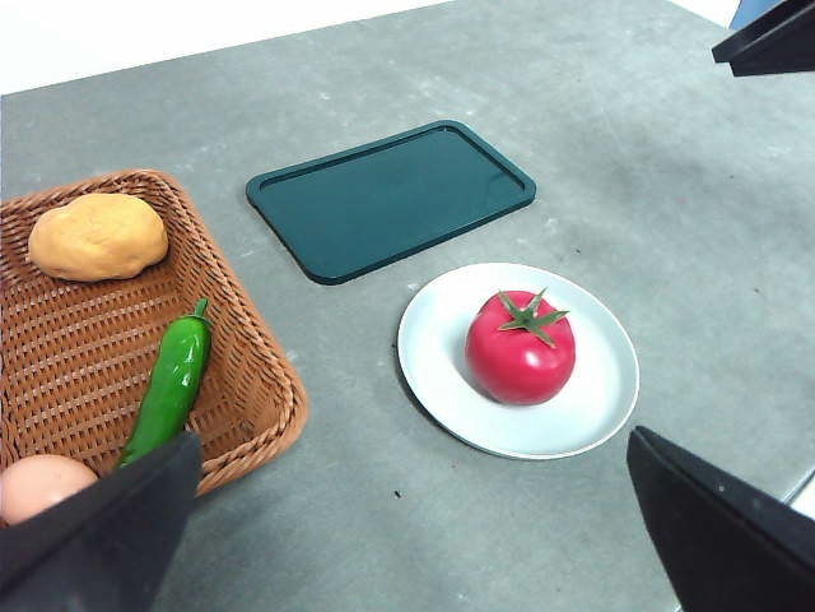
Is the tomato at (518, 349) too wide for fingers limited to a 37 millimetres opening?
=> Yes
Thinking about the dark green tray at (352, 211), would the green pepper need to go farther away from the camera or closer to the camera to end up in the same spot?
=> Farther
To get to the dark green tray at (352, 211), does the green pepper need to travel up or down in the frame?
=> Up
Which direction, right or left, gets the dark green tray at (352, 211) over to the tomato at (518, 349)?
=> Right
